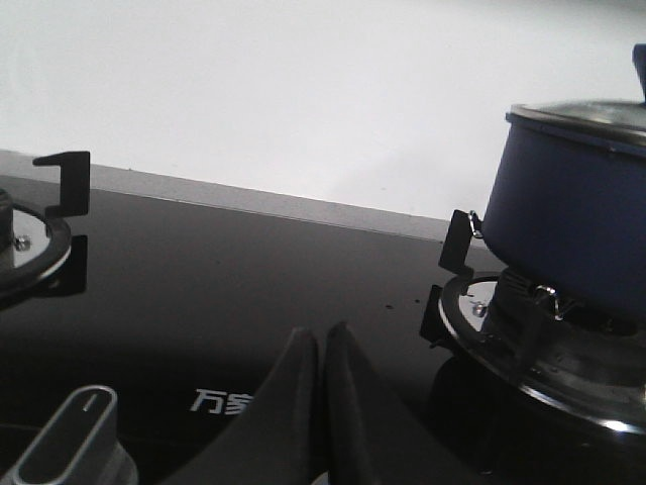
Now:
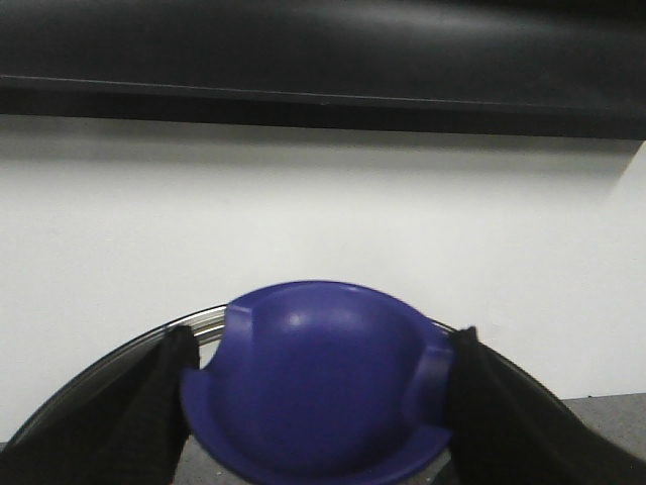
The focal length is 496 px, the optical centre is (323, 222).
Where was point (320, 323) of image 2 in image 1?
out of view
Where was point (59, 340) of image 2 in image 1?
[213, 85]
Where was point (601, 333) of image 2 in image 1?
out of view
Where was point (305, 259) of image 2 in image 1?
[411, 51]
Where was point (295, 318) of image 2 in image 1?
out of view
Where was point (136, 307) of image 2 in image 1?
[275, 69]
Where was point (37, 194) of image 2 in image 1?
out of view
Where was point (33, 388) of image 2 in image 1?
[185, 127]
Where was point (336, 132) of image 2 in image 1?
out of view
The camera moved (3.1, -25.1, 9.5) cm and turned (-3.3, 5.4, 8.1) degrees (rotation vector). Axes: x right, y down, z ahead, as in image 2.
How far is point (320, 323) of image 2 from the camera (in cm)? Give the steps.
Same point in image 1: out of view, so can't triangulate
Depth by eye ≈ 13.0 cm
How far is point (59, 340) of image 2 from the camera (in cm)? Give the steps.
Same point in image 1: (213, 85)
Lens distortion: small
With the camera's turn undone = (213, 85) rotated by (3.3, -5.4, -8.1) degrees = (139, 71)
Parallax in y = 71 − 340 = -269 px
Pixels from centre = 71 − 222 = -151 px
Depth = (focal length × move down − pixels from centre × move ahead) / parallax = (496 × (-25.1) − (-151) × 9.5) / (-269) = (-12449.6 − (-1434.5)) / (-269) = -11015.1 / (-269) = 40.9 cm
